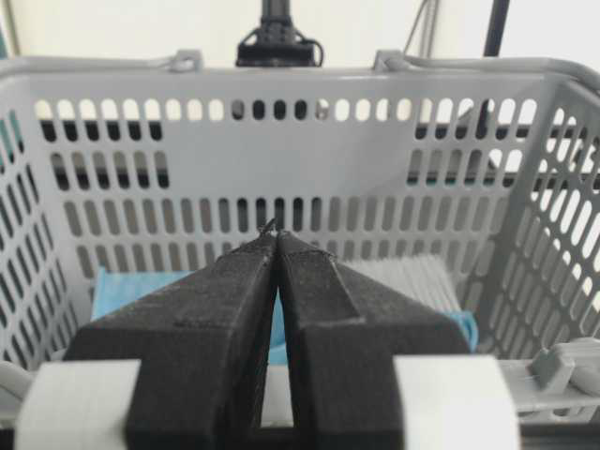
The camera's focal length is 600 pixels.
what is distance of the spot at (243,79) to the camera -> The spot at (243,79) sits about 15.7 inches away.
what is distance of the spot at (290,95) to the camera -> The spot at (290,95) sits about 16.1 inches away.
what is distance of the spot at (495,294) to the camera -> The spot at (495,294) sits about 21.3 inches away.
Based on this photo, what's the distance between the spot at (495,294) and the spot at (290,95)? -> My estimate is 10.8 inches.
